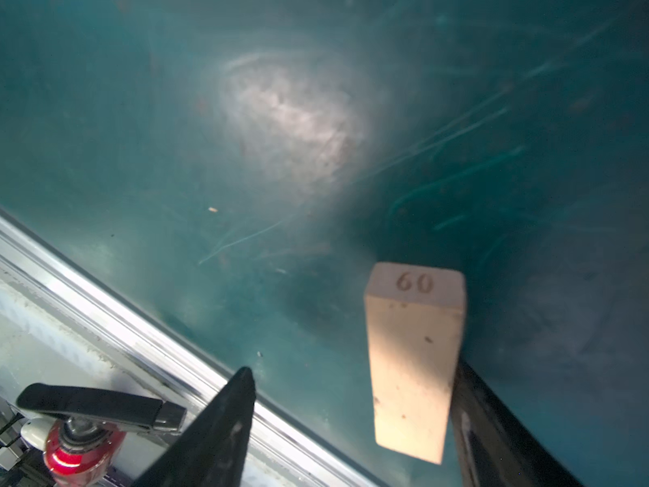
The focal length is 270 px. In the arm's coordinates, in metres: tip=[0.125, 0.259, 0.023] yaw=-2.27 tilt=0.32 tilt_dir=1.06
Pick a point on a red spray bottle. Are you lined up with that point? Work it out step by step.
Red spray bottle: at (80, 438)
Spot straight below the gripper: (353, 343)
Error right in the picture ≈ -0.171 m
Error up in the picture ≈ -0.110 m
Picture right, in the arm's axes = (cos(yaw), sin(yaw)) = (cos(-2.27), sin(-2.27)) = (-0.644, -0.765)
Picture up, in the arm's axes = (-sin(yaw), cos(yaw)) = (0.765, -0.644)
Move = error right · picture right + error up · picture up = -0.171 · (-0.644, -0.765) + (-0.110) · (0.765, -0.644) = (0.026, 0.202) m
Goal = tip + move = (0.125, 0.259) + (0.026, 0.202) = (0.151, 0.461) m
Length of the move = √(0.026² + 0.202²) = 0.204 m
Lined up (within 0.02 m)? 0.204 ≥ 0.02, so no
